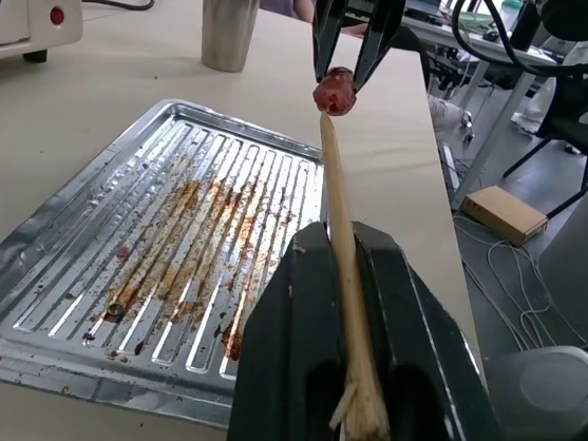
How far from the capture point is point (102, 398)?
0.130 meters

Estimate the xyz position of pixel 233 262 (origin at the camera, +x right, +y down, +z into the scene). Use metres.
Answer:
(-0.030, 0.021, 0.209)

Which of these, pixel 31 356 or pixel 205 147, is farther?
pixel 205 147

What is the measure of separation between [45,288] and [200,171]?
0.121m

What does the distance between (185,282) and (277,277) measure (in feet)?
0.413

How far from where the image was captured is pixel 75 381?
0.438 feet

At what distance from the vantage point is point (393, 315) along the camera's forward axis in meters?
0.065

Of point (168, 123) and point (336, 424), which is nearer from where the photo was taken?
point (336, 424)

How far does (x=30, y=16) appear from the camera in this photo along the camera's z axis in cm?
30.7

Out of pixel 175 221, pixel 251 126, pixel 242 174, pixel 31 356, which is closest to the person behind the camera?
pixel 31 356

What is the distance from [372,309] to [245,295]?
13.1 centimetres

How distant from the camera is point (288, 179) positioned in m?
0.287

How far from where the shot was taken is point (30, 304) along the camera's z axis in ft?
0.526

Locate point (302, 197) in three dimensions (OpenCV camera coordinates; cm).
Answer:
(0.5, -1.5, 27.3)

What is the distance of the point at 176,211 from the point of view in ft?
0.750

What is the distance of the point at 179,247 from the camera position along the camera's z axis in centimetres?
20.7

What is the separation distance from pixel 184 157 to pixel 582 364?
36.4 cm

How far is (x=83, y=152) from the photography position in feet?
0.849

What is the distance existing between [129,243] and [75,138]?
0.113 meters

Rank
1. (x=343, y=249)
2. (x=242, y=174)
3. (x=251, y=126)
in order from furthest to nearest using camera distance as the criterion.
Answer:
1. (x=251, y=126)
2. (x=242, y=174)
3. (x=343, y=249)

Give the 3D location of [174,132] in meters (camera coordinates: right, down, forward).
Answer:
(-0.086, -0.063, 0.299)

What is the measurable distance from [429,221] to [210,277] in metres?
0.171

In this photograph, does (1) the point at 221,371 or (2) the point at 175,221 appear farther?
(2) the point at 175,221
